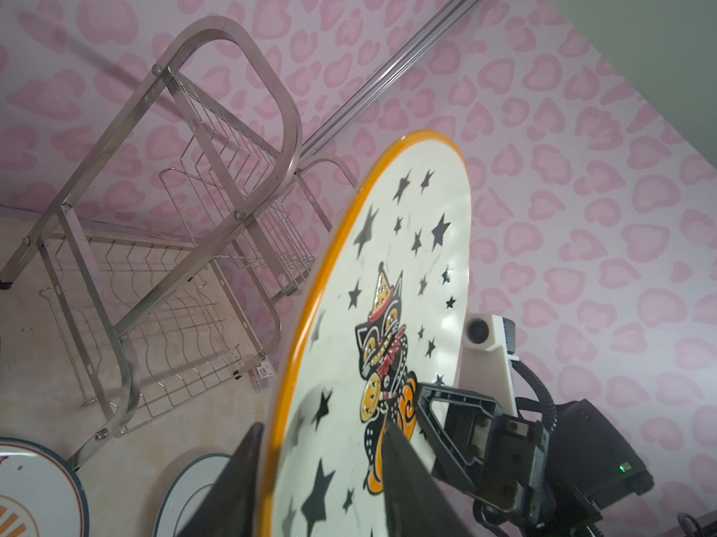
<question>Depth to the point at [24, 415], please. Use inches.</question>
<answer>11.1 inches</answer>
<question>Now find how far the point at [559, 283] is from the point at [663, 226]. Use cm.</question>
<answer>19.2 centimetres</answer>
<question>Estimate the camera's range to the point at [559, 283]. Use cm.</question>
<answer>67.2 centimetres</answer>
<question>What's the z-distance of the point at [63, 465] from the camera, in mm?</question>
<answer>276 millimetres</answer>
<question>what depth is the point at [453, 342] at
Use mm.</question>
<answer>250 millimetres</answer>
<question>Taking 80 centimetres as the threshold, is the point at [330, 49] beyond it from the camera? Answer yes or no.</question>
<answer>no</answer>
